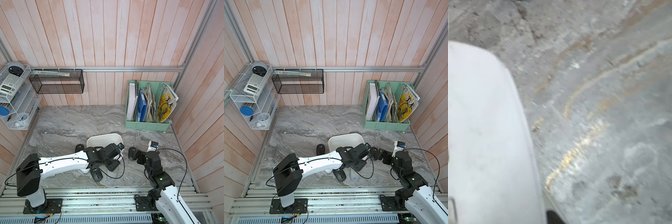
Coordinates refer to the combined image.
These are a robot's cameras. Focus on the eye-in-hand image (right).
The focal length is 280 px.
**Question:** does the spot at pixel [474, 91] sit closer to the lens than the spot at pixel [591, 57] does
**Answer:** yes

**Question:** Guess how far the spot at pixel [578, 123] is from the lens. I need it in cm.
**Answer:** approximately 21.7 cm

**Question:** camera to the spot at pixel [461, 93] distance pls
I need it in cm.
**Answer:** approximately 7.2 cm

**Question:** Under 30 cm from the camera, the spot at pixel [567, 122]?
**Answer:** yes

